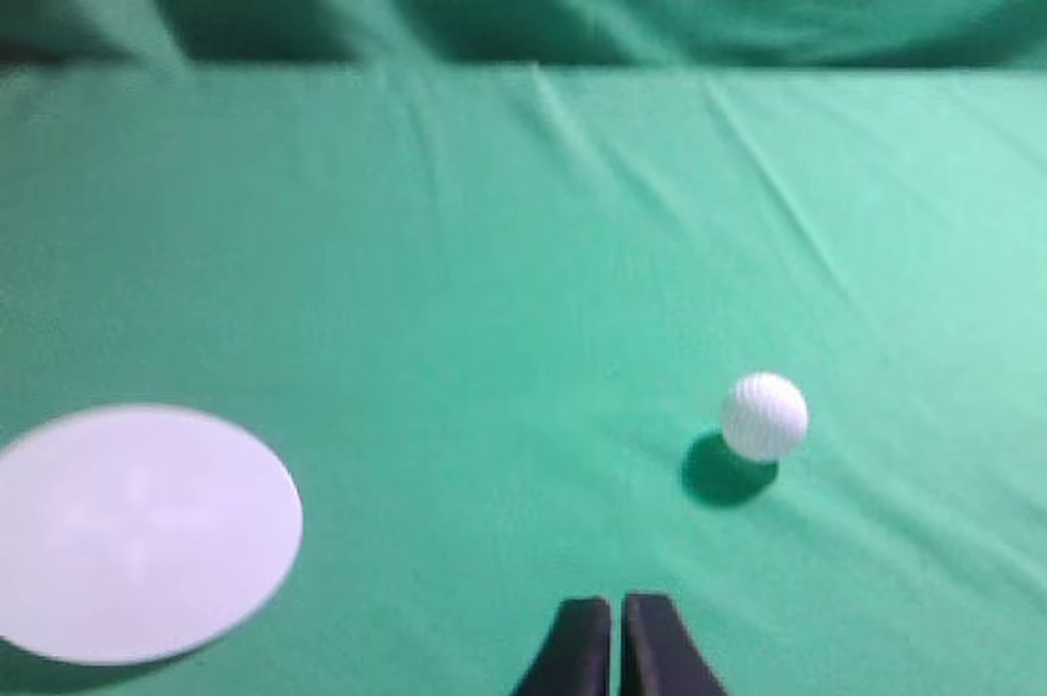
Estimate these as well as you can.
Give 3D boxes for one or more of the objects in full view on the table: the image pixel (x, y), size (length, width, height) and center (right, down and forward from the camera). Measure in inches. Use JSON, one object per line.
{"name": "white ball", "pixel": [763, 417], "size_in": [1.5, 1.1, 1.5], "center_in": [4.2, 1.4, 16.2]}

